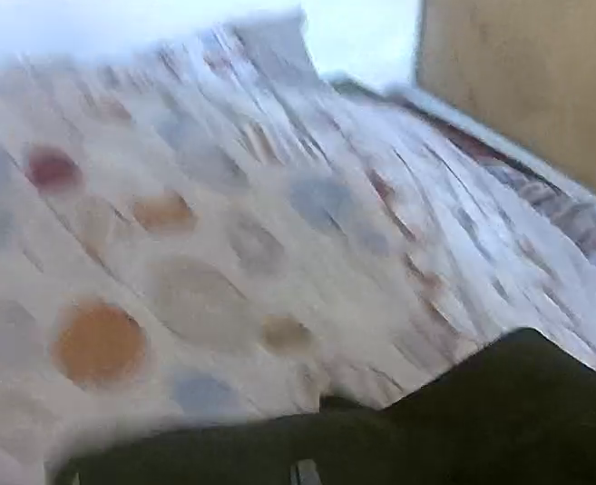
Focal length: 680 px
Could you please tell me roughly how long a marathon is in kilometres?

About 42.2 kilometres

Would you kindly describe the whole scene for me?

A pale, creased fabric with round spots in orange, red, blue, beige and grey fills most of the view. A dark shape runs along the bottom edge, a tan surface is at the upper right, and the top is brightly lit. The picture is somewhat blurry.

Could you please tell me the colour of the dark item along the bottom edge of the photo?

Very dark green, almost black

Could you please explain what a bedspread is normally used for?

It is normally used to cover a bed, keeping it neat and adding some warmth.

How much further from the camera does the spot at pixel x=247, y=7 appear to be than the spot at pixel x=182, y=382? Answer in a sentence.

From the viewpoint, the spot at pixel x=247, y=7 is farther than the spot at pixel x=182, y=382 by approximately 0.904 m.

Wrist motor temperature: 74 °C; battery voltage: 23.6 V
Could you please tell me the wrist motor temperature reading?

74 °C

